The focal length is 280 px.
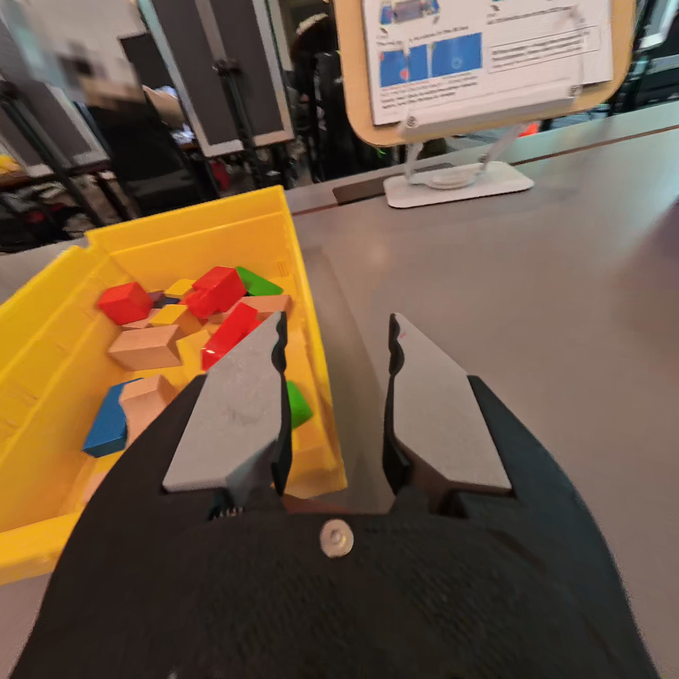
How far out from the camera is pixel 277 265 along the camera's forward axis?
0.36m

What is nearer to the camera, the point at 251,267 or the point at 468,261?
the point at 468,261

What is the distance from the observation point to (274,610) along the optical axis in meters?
0.04

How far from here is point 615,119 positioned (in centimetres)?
63.1

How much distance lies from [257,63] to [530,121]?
0.60 m

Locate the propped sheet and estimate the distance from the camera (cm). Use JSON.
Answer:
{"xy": [478, 55], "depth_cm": 34.8}

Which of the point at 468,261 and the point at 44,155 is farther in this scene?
the point at 44,155

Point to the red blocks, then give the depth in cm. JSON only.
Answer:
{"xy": [216, 293], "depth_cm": 29.6}

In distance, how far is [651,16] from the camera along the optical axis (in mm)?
649

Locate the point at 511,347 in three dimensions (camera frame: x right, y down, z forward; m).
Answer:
(0.139, 0.006, 0.231)

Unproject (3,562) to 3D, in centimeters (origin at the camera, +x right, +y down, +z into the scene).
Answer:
(-14.9, 9.9, 12.6)

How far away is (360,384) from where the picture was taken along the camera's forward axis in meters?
0.23

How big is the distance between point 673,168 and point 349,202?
1.580 feet

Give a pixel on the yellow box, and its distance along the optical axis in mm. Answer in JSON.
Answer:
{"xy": [55, 367], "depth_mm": 222}

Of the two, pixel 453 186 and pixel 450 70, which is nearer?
pixel 450 70

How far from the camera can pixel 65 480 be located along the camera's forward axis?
0.653ft

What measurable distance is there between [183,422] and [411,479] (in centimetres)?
6.1

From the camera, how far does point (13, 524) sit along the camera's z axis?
0.17m

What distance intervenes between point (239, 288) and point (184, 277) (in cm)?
9.7

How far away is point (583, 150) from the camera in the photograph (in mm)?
531
